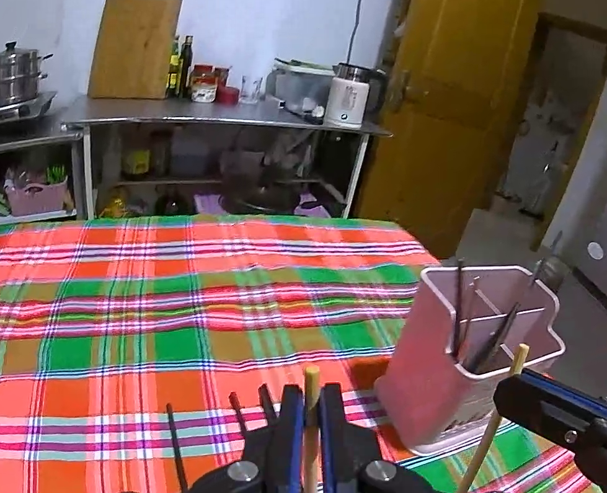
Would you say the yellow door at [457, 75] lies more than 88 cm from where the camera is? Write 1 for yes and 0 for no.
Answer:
1
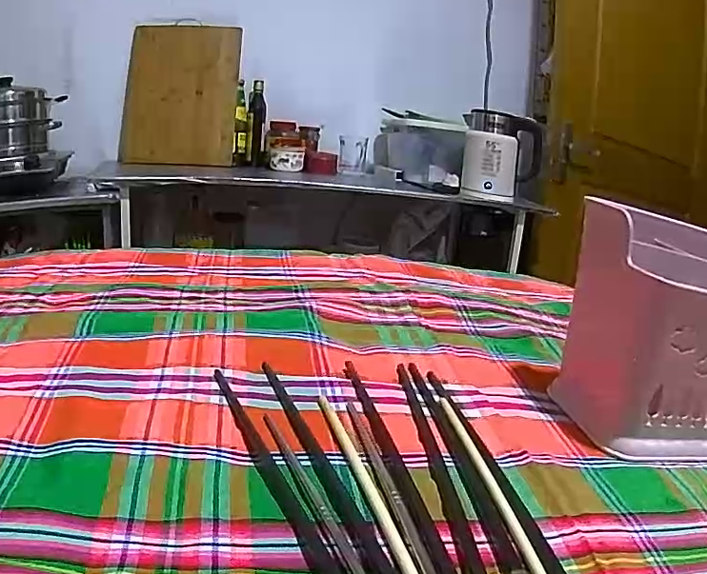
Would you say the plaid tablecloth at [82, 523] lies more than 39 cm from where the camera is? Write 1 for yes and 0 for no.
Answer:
0
